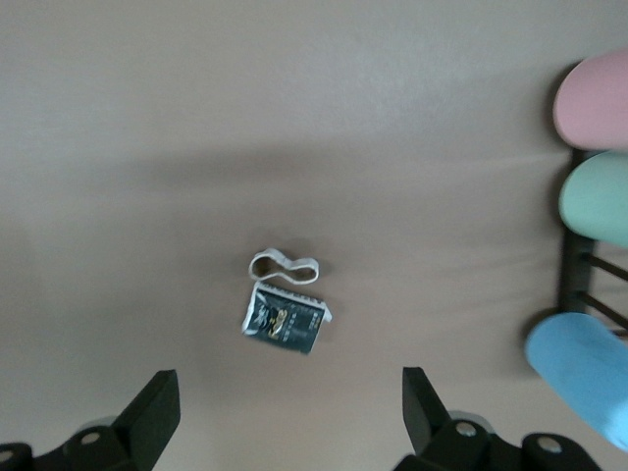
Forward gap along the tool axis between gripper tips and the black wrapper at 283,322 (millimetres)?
209
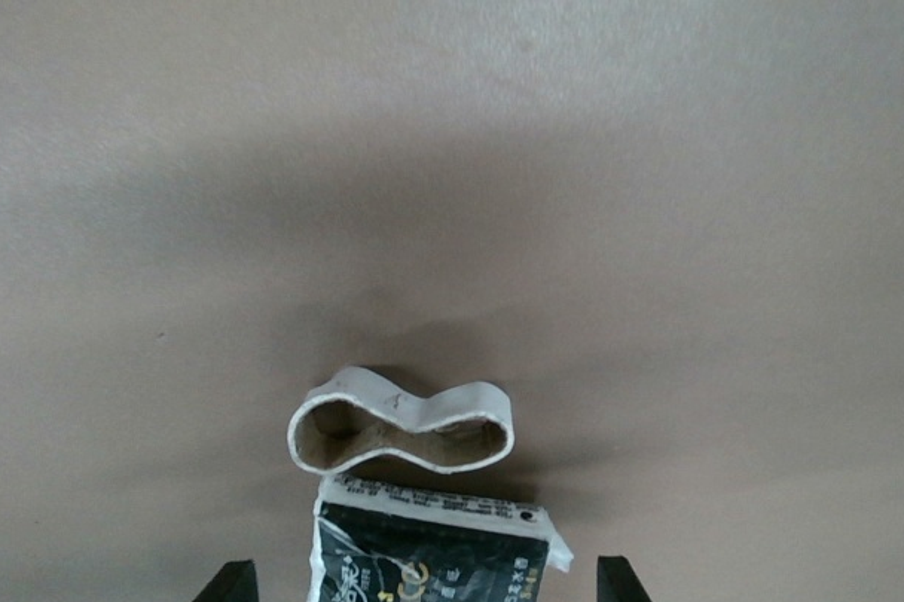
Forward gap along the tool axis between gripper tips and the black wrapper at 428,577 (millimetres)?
15
